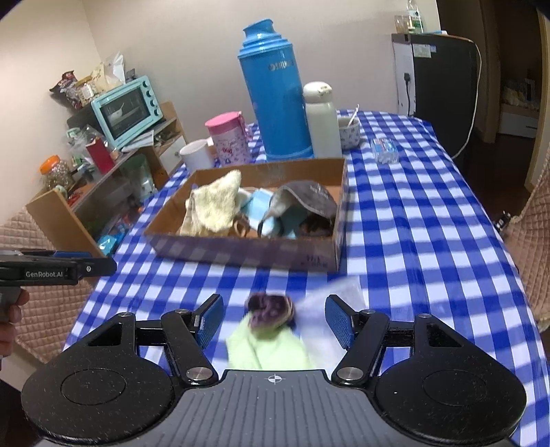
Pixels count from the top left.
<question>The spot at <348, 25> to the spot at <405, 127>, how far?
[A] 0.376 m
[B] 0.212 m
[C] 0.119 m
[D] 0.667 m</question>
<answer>D</answer>
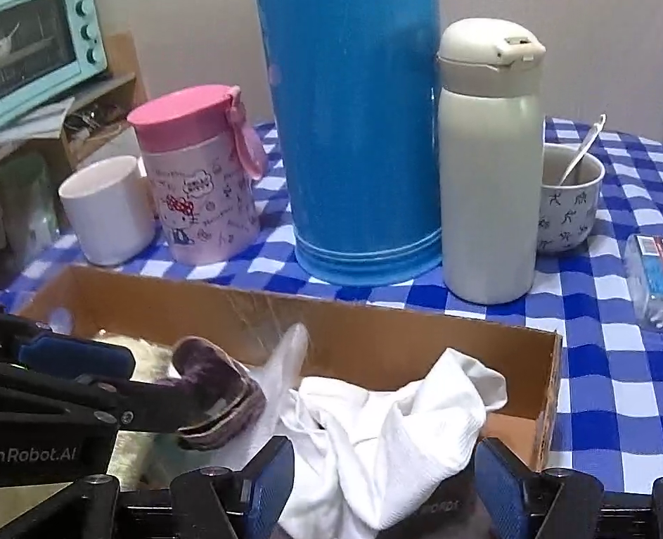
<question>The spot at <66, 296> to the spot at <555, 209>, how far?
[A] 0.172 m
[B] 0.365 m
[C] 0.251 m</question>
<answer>B</answer>
